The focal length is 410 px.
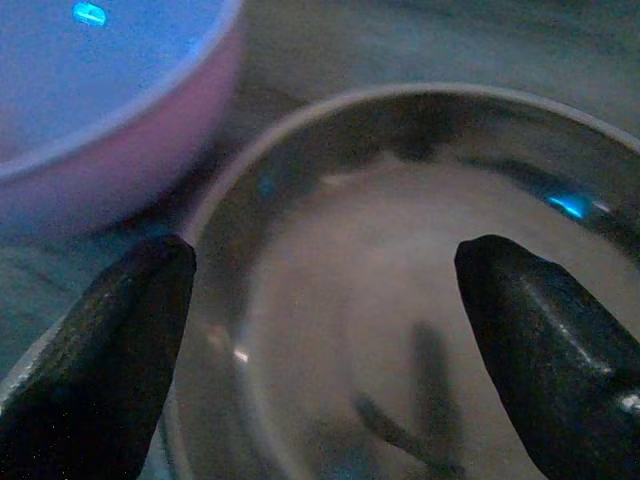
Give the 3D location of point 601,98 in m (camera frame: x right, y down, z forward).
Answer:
(0.111, -0.052, 0.157)

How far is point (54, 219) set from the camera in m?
0.105

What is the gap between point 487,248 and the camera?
0.084m

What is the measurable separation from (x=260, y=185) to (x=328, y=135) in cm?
3.0

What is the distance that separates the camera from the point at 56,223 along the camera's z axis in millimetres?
107

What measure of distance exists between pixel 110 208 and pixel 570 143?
0.486 ft

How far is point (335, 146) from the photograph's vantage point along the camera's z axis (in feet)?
0.462

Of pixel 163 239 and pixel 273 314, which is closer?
pixel 163 239

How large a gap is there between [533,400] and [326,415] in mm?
64

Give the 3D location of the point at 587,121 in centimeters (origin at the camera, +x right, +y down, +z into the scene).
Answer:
(9.0, -3.6, 13.3)

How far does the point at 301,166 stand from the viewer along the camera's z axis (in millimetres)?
138

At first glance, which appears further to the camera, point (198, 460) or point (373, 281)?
point (373, 281)

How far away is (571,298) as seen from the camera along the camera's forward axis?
6.5 cm

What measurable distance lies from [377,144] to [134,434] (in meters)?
0.114

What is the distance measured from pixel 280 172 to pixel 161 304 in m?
0.068

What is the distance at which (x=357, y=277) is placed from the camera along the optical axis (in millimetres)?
135

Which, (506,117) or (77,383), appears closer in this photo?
(77,383)

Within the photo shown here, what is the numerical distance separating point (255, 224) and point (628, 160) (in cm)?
12.2

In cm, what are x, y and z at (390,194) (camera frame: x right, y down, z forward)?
(2.6, -1.3, 14.7)

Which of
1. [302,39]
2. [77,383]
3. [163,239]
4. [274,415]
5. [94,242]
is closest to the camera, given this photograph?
[77,383]

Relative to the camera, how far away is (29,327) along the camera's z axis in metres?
0.124

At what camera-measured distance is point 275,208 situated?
13.5 centimetres

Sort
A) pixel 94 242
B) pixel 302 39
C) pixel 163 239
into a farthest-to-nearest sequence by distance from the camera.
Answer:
pixel 302 39 > pixel 94 242 > pixel 163 239
